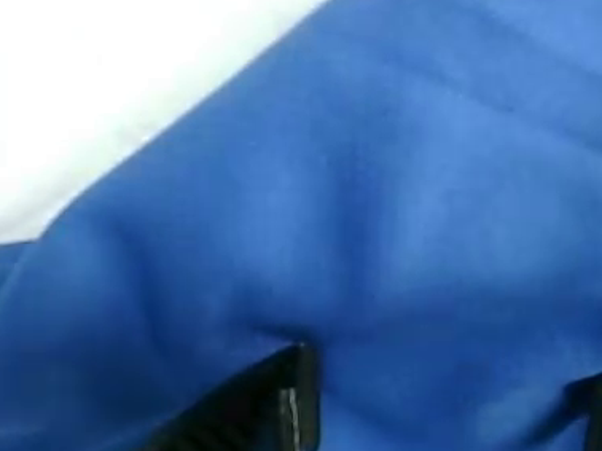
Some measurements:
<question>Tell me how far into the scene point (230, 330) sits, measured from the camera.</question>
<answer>0.115m.</answer>
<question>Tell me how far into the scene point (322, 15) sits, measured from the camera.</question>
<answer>0.099m.</answer>
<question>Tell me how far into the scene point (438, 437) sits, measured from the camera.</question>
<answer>0.123m.</answer>
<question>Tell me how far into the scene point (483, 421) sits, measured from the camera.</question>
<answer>0.121m.</answer>
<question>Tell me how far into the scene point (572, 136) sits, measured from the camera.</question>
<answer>0.098m.</answer>
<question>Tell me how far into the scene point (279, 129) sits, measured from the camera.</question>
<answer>0.100m.</answer>
